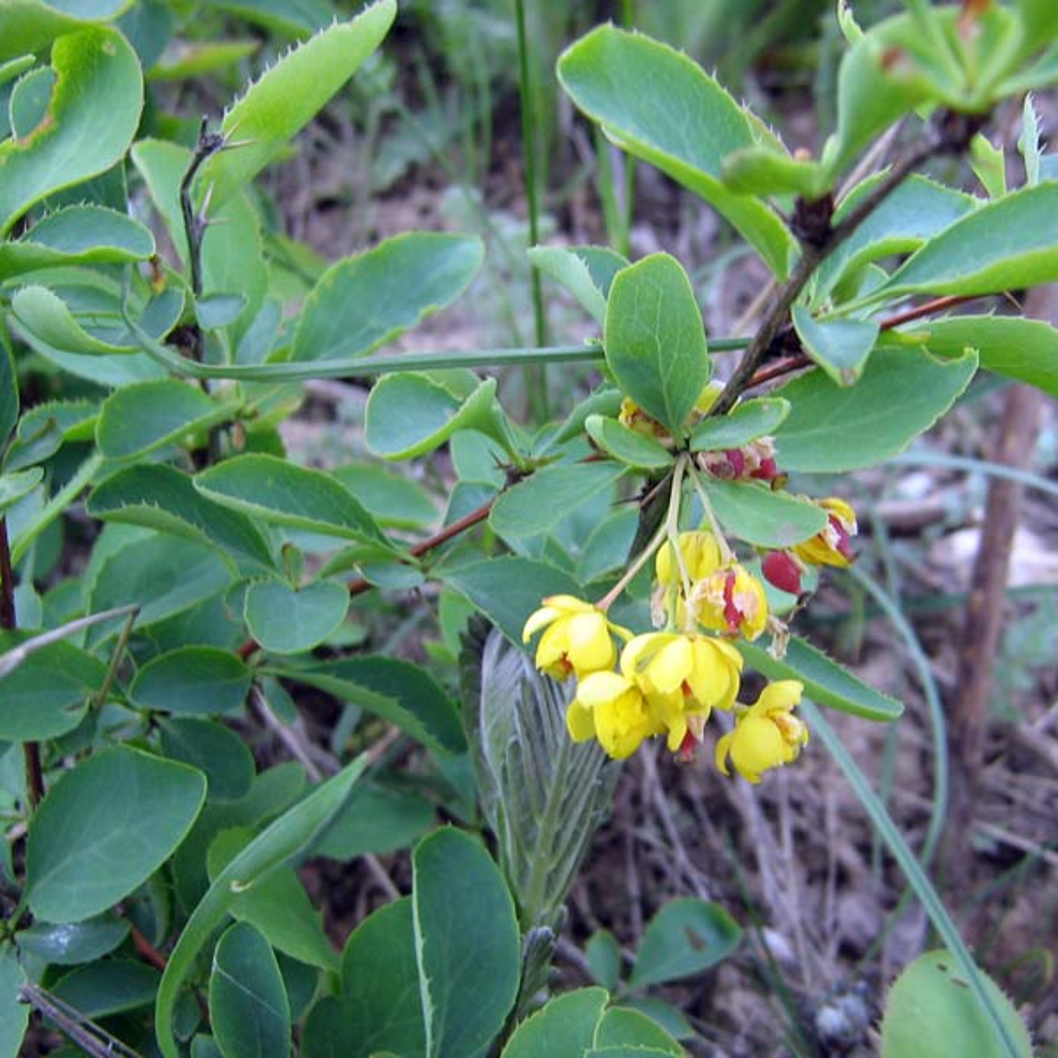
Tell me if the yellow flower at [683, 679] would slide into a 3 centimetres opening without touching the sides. Yes
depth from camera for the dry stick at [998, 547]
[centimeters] 31.5 centimetres
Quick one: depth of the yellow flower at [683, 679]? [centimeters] 19.0 centimetres
